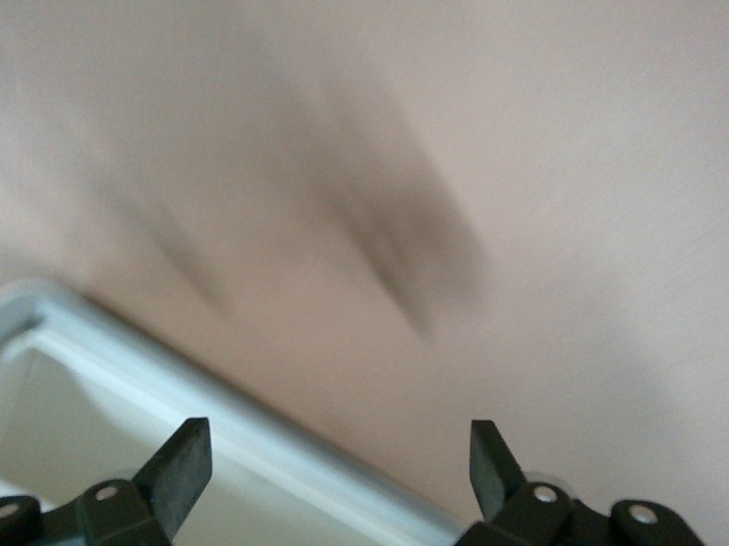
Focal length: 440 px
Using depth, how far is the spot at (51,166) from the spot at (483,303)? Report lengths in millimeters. 198mm.
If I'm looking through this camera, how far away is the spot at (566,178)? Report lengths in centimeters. 15.8cm.
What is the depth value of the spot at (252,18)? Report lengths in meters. 0.153m.
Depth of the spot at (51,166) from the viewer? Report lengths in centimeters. 19.3cm.
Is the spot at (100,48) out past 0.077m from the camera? Yep.
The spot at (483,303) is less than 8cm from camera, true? Nope.
